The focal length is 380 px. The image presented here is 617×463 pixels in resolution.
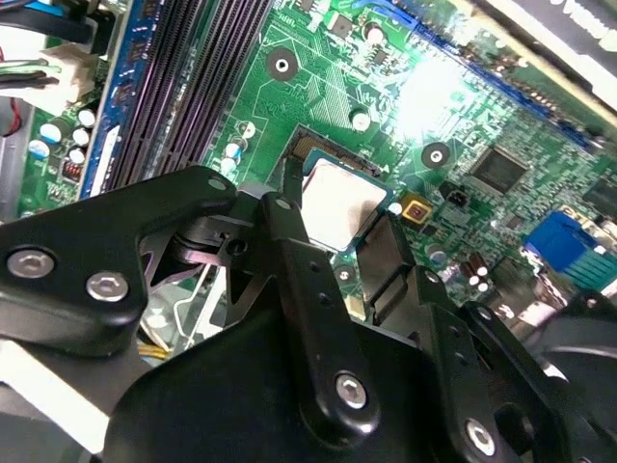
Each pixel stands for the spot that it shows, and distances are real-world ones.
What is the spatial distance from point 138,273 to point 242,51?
4.04 inches

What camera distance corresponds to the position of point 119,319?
0.060 meters

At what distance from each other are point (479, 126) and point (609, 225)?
3.31 inches

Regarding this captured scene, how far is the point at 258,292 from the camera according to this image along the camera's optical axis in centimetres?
9.4

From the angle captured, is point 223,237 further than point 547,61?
Yes

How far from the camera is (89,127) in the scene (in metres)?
0.149

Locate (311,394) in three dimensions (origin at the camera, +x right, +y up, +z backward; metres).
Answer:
(0.001, -0.026, -0.061)

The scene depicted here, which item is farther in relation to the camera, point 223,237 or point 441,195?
point 441,195

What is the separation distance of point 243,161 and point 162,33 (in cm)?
5.7

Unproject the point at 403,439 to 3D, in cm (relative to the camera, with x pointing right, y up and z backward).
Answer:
(1.7, -3.7, -6.7)

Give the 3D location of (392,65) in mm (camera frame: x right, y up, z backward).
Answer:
(33, 63, -146)

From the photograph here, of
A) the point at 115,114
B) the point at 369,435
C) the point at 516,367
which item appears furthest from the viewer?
the point at 115,114

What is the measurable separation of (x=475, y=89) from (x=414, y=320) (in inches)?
3.97

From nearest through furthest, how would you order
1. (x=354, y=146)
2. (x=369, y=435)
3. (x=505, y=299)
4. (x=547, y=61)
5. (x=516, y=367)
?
(x=369, y=435)
(x=547, y=61)
(x=516, y=367)
(x=354, y=146)
(x=505, y=299)

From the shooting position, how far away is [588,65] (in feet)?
0.265

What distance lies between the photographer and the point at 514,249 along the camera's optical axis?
0.630 ft

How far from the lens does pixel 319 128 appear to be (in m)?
0.160

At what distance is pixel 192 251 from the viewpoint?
4.09 inches

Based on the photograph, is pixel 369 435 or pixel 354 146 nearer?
pixel 369 435

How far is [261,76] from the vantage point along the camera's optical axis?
148 millimetres

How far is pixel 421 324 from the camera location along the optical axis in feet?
0.322

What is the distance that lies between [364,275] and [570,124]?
0.291 ft

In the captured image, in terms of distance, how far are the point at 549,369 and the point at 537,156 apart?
0.090 m
